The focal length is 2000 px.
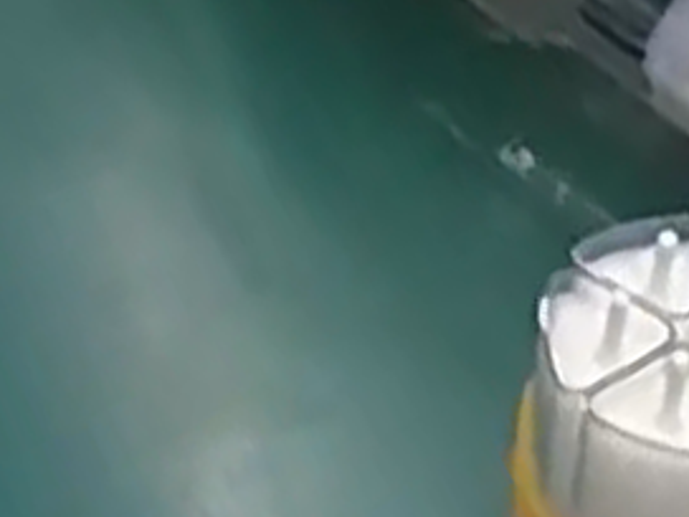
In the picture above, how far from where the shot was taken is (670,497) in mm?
253

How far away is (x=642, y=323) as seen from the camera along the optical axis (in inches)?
10.15

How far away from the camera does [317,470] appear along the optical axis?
316 millimetres

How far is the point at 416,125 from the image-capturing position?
1.196 feet

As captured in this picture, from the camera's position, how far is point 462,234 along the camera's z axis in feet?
1.192

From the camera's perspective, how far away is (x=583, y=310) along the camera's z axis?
0.868 ft

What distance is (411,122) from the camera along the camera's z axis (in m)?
0.366

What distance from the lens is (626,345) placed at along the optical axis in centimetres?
25.7
